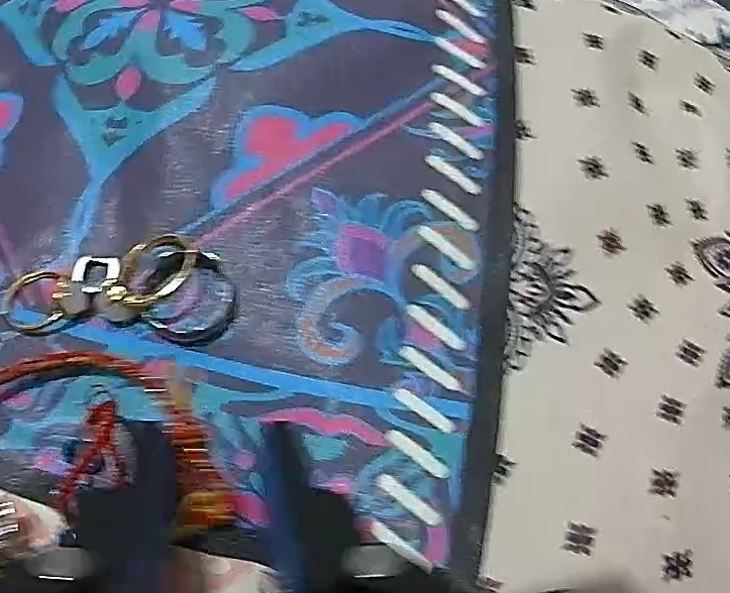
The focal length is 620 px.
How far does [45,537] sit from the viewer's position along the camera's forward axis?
104 millimetres

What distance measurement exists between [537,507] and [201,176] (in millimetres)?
111

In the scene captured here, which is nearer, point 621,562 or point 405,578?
point 405,578

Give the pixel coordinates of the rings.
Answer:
(124, 285)

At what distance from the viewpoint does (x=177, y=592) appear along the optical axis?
10.1 cm

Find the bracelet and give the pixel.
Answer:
[43,422]

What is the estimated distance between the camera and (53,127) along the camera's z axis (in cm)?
15.4

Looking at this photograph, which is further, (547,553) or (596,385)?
(596,385)

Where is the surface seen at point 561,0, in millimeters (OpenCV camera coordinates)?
(70, -94, 182)

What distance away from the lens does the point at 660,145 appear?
167 millimetres

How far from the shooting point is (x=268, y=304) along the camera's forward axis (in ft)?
0.465

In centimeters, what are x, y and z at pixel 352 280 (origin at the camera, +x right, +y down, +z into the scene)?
(-0.3, -0.4, 14.6)

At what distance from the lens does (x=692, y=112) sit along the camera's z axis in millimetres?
172

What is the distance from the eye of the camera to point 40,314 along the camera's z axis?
0.434ft

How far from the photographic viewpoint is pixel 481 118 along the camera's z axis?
16.3cm

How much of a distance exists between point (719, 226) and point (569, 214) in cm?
5.0

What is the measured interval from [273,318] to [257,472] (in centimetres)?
3.7

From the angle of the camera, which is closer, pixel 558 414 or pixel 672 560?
pixel 672 560

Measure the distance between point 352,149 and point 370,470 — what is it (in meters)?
0.080
